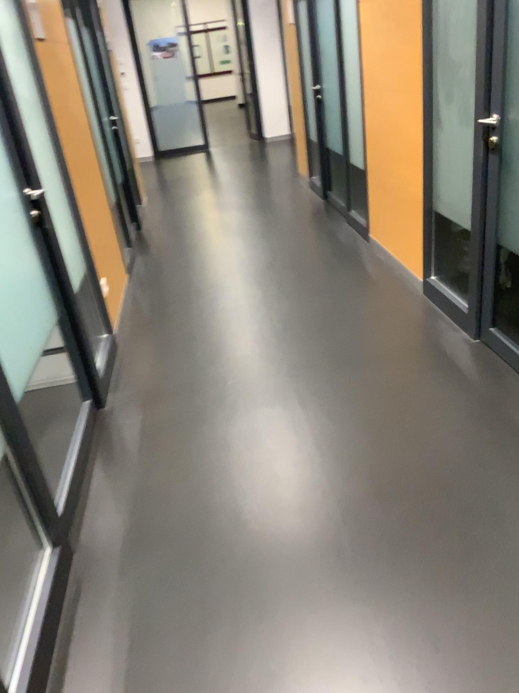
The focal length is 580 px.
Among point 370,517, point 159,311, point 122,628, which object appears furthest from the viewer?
point 159,311

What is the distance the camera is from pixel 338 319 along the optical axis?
3217 millimetres

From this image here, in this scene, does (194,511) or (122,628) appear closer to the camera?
(122,628)

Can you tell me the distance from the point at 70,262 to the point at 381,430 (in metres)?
1.46

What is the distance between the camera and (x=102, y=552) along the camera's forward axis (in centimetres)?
189

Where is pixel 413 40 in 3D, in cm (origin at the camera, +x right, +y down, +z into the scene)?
(82, -158, 306)

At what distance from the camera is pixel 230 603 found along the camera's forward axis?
1650 mm

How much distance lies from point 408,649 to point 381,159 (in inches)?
110

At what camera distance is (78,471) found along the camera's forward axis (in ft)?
7.43

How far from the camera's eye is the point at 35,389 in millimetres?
2914

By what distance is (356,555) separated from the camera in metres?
1.74

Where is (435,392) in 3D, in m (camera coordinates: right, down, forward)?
(0.75, 0.23, 2.45)

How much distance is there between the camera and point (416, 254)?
3.46 meters

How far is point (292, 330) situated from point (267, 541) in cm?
150

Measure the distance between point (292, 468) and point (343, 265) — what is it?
6.98ft

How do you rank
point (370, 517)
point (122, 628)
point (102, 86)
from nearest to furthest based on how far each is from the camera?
point (122, 628), point (370, 517), point (102, 86)

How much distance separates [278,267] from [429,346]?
5.08 feet

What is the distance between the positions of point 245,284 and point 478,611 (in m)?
2.69

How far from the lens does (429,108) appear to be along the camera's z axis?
2.98 meters

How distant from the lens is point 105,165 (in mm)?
3750

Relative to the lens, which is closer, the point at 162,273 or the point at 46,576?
the point at 46,576

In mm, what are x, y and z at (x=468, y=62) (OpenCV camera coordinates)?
(961, -1268, 2652)

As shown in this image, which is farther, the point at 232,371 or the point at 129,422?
the point at 232,371
